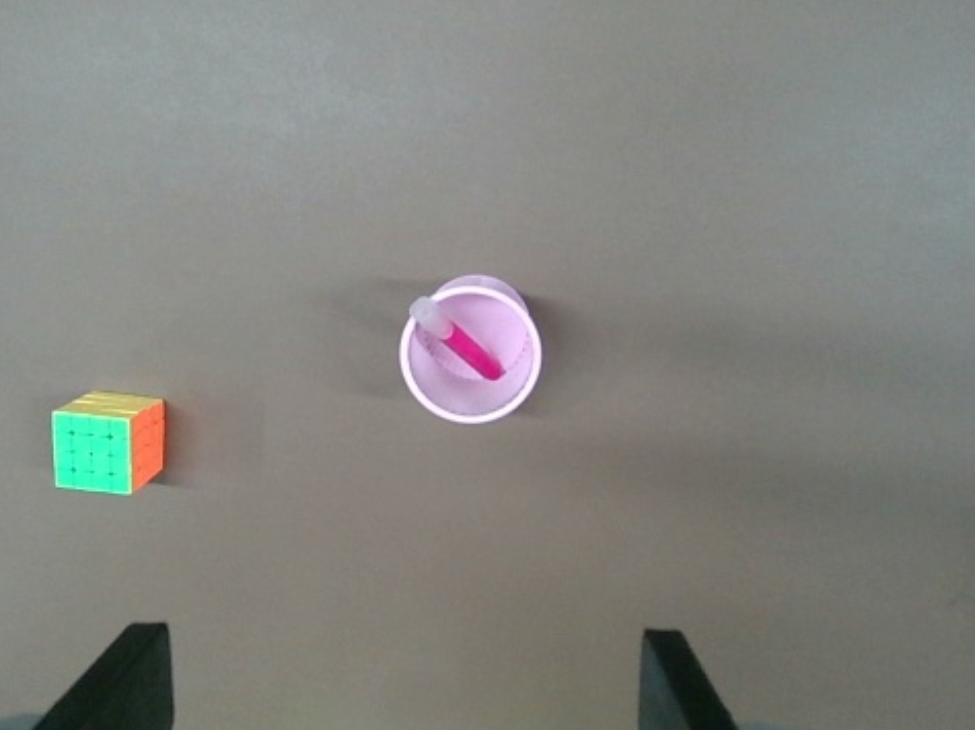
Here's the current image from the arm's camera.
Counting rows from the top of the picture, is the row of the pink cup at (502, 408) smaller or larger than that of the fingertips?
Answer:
smaller
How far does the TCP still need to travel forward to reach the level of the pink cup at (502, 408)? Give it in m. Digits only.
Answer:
0.355
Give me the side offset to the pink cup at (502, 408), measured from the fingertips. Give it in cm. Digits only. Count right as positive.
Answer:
4.0
